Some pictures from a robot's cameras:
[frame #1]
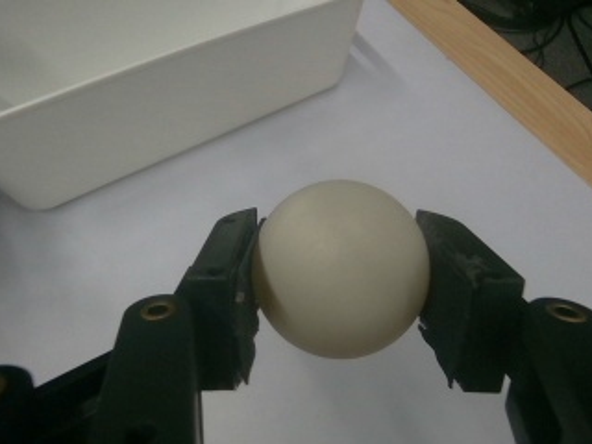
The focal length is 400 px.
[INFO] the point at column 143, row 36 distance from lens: 306mm
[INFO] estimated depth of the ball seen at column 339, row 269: 81mm
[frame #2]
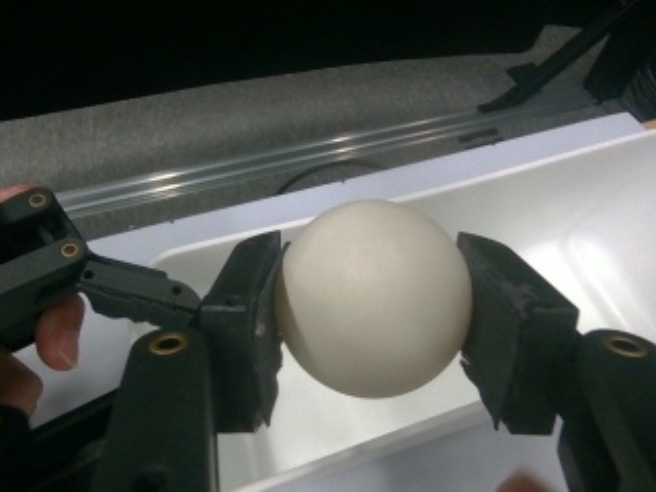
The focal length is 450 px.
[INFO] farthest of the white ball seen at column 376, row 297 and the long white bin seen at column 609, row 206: The long white bin
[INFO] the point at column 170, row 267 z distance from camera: 191mm
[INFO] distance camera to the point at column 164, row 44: 1067mm
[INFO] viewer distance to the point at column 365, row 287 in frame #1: 81mm
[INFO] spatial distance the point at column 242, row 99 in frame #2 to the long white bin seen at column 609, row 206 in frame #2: 1223mm
